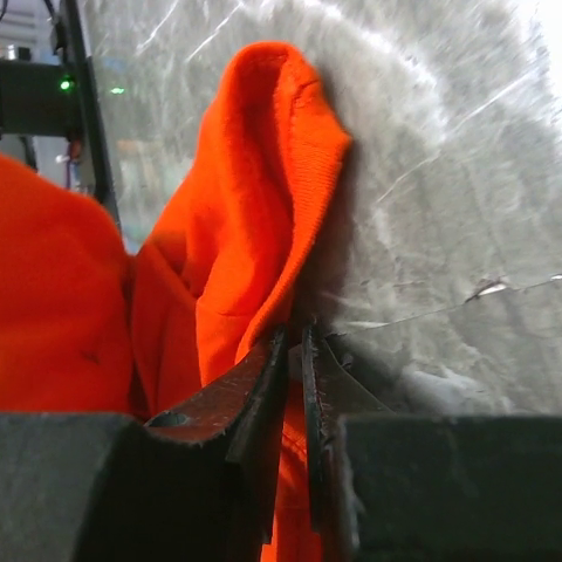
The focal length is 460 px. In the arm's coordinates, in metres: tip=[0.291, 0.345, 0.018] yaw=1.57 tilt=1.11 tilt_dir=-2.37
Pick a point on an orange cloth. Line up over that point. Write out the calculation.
Orange cloth: pixel (42, 313)
Spot straight below the gripper: (294, 335)
Offset right in the picture ~ -0.064 m
Offset up in the picture ~ 0.003 m
Picture right, in the arm's axes = (cos(yaw), sin(yaw)) = (cos(1.57), sin(1.57)) = (0.001, 1.000)
Picture up, in the arm's axes = (-sin(yaw), cos(yaw)) = (-1.000, 0.001)
Move = offset right * picture right + offset up * picture up = -0.064 * (0.001, 1.000) + 0.003 * (-1.000, 0.001) = (-0.003, -0.064) m
New position = tip + move = (0.291, 0.345) + (-0.003, -0.064) = (0.288, 0.281) m
Length of the move = sqrt((-0.003)**2 + (-0.064)**2) = 0.064 m
Lined up to begin with (within 0.02 m)? 0.064 >= 0.02, so no
